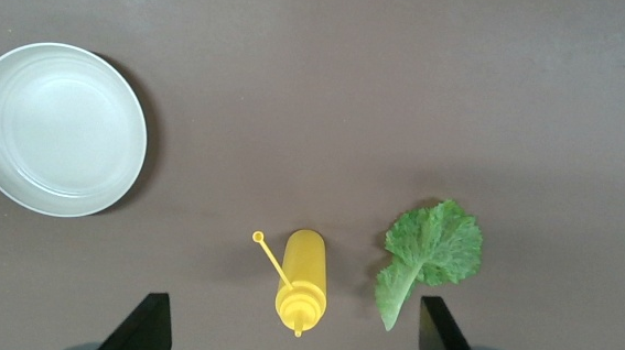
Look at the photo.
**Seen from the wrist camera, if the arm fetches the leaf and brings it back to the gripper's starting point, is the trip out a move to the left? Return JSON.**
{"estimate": "no"}

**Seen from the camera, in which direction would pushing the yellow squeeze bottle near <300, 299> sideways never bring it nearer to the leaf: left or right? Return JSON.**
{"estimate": "left"}

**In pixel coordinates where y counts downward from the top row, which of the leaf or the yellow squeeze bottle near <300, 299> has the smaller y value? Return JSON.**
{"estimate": "the leaf"}

